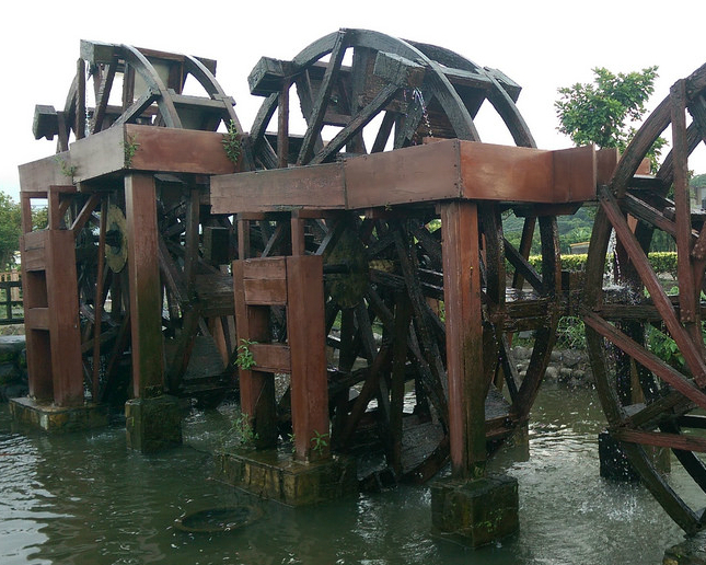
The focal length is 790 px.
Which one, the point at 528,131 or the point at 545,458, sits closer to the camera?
the point at 528,131

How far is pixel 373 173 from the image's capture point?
608 cm

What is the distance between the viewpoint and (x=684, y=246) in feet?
16.7

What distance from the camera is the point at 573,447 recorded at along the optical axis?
329 inches

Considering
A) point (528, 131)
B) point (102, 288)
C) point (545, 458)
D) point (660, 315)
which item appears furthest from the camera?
point (102, 288)

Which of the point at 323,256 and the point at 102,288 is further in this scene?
the point at 102,288

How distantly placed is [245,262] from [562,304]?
2763 millimetres

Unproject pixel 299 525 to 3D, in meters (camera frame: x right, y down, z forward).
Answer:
(-0.42, 1.88, 6.15)

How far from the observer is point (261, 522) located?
623 centimetres

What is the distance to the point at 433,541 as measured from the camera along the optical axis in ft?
18.3

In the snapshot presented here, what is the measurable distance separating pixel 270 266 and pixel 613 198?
2834 mm

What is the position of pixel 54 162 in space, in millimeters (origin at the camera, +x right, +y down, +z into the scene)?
(-3803, -1525, 10109)

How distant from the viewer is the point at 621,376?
664cm

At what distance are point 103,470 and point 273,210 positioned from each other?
3.36m

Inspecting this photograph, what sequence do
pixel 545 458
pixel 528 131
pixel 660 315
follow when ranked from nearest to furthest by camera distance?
pixel 660 315, pixel 528 131, pixel 545 458

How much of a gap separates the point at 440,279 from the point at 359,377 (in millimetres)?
1333

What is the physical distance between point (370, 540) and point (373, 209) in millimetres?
2507

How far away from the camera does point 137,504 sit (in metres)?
6.93

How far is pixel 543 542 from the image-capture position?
5.56m

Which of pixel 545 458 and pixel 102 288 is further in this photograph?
pixel 102 288

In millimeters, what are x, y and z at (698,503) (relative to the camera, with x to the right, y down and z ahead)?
(2781, 1773, 6387)

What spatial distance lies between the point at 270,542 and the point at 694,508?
10.9 ft

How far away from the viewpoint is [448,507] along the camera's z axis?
17.9 ft
